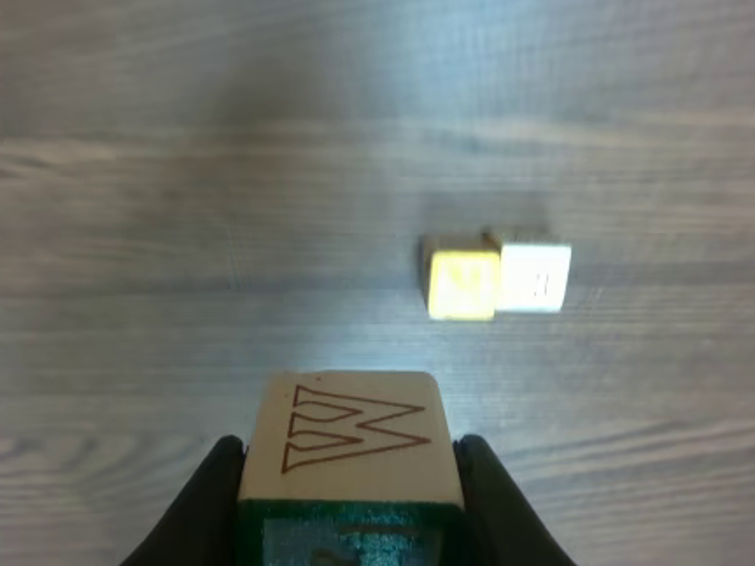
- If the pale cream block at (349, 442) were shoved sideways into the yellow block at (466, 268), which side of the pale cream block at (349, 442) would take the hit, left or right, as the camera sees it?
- Right.
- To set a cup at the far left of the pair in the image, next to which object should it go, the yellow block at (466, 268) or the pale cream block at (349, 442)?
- The pale cream block.
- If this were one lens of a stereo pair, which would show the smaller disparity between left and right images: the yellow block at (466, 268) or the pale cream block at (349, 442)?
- The yellow block.
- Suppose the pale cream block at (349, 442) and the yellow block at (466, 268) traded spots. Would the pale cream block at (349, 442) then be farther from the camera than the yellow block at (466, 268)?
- Yes.
